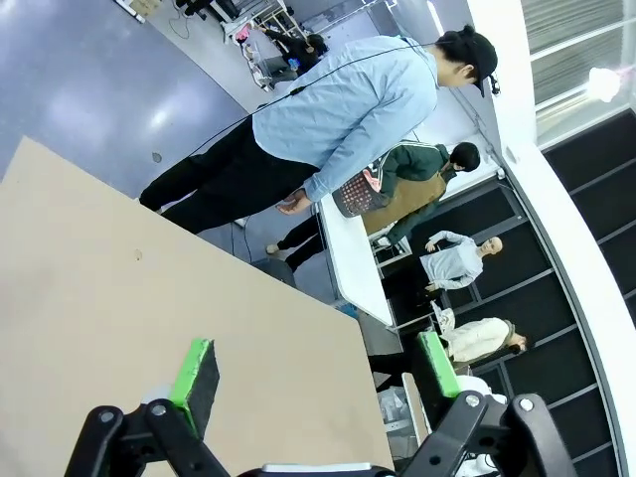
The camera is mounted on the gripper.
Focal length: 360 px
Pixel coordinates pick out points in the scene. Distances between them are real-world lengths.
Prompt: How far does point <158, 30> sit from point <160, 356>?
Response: approx 3.02 m

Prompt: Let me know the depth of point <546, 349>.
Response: Around 3.86 m.

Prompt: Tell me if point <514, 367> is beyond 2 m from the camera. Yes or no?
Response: Yes

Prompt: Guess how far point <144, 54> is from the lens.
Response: Close to 2.18 m.

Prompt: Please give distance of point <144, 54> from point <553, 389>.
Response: Around 5.49 m.

